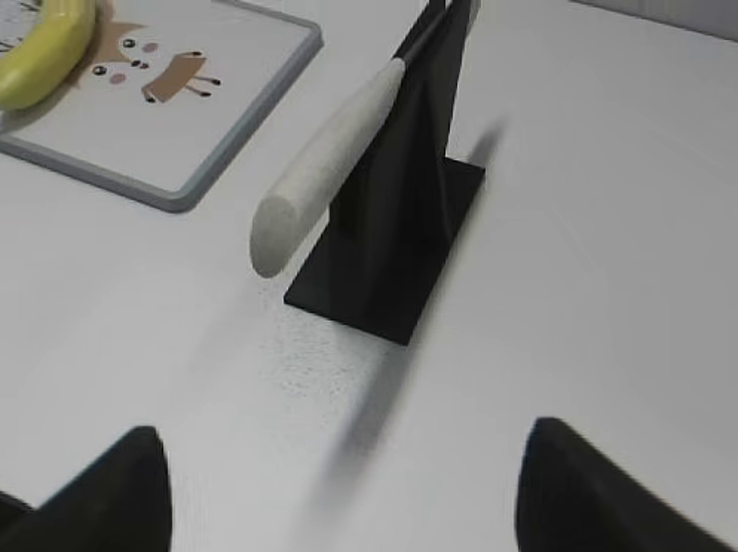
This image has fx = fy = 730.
Input: I'm about to grab the handle. How wide is it?
Output: Approximately 2.1 cm
Input: As seen in the photo, which lies farther from the camera: the black stand or the handle?
Output: The black stand
Input: how far is the handle at pixel (324,159) from the black stand at pixel (391,238) in real life
Output: Approximately 13.1 cm
